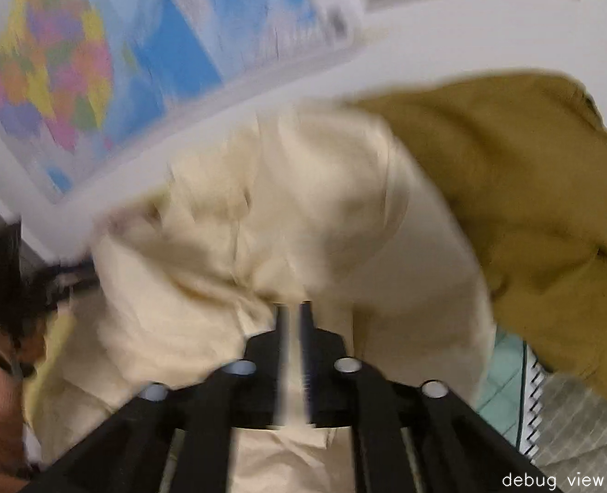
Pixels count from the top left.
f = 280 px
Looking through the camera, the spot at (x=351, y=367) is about 7.9 cm away.
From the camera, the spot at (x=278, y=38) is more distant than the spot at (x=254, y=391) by 17.5 cm.
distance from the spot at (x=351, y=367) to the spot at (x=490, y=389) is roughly 12.2 cm
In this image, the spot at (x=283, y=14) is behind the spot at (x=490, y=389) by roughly 9.3 cm.
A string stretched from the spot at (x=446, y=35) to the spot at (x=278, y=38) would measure 17.3 cm.
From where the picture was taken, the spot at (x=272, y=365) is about 8.3 cm away.
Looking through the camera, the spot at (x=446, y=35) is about 19.7 cm away.
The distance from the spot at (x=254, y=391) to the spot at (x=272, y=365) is 1.2 cm.
